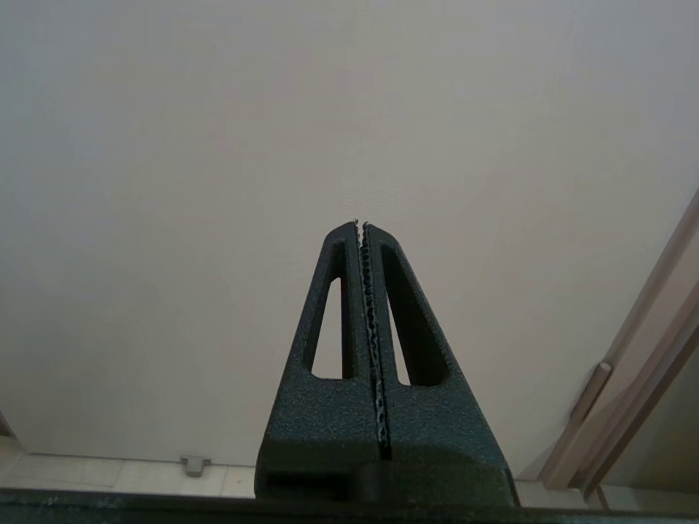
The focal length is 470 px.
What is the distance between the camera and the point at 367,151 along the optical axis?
15.14 inches

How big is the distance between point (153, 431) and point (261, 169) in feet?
1.769

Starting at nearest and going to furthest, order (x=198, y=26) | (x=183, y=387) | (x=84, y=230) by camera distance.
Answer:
1. (x=198, y=26)
2. (x=84, y=230)
3. (x=183, y=387)

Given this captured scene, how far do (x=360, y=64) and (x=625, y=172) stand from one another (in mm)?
234

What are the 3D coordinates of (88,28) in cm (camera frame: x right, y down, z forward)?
(-18.5, -16.6, 31.8)

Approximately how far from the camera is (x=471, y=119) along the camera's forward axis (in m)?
0.366

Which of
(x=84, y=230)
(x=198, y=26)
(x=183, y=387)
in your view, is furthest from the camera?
(x=183, y=387)

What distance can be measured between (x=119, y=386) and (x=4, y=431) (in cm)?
38.0

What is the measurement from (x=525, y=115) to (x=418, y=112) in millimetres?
80

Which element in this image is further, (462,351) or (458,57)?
(462,351)

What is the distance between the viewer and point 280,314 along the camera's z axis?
1.718 feet

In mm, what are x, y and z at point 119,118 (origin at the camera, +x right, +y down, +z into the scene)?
(-185, -116, 364)

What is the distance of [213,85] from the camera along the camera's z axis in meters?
0.346

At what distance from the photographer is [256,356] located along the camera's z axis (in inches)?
22.80

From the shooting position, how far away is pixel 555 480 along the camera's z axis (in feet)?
2.611

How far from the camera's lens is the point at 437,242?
1.476 ft

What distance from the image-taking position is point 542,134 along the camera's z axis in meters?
0.374

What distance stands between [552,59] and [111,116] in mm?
333

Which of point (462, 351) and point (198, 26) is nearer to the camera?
point (198, 26)

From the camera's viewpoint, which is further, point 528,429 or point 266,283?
point 528,429

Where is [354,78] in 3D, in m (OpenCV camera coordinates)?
(0.003, -0.134, 0.344)

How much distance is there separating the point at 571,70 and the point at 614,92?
3.8cm

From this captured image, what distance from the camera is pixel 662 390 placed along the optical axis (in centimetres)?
61.5
